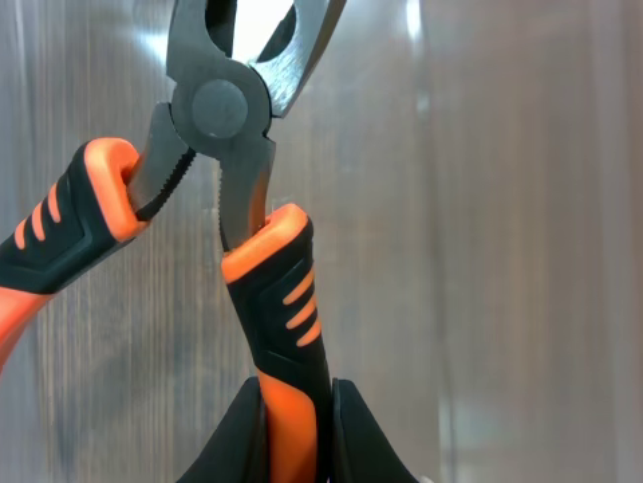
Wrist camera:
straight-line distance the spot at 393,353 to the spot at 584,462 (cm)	11.6
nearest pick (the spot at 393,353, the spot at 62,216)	spot at 62,216
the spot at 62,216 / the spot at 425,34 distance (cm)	17.4
